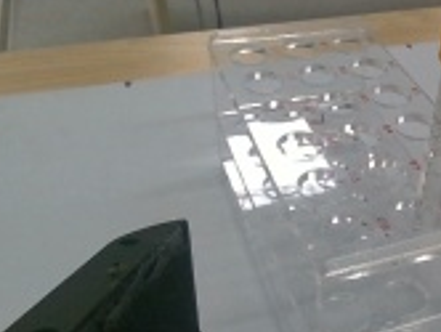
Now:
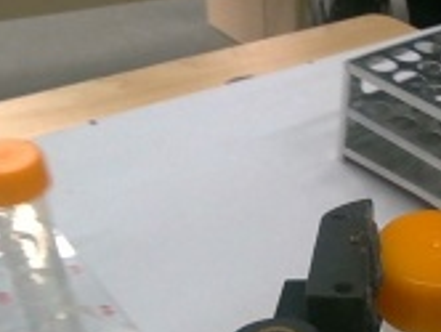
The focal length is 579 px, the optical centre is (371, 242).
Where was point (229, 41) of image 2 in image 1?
out of view
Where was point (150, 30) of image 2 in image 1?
out of view
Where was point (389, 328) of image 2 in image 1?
out of view
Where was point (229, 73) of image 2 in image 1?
out of view
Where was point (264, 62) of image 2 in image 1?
out of view
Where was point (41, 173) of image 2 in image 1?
out of view
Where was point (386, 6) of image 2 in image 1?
out of view
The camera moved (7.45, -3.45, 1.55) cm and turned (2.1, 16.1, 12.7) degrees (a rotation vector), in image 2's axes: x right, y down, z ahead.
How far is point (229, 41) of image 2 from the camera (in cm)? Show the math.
Same point in image 1: out of view, so can't triangulate
Depth by eye ≈ 214.2 cm
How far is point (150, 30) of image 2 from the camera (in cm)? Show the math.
Same point in image 1: out of view, so can't triangulate
Depth by eye ≈ 216.6 cm
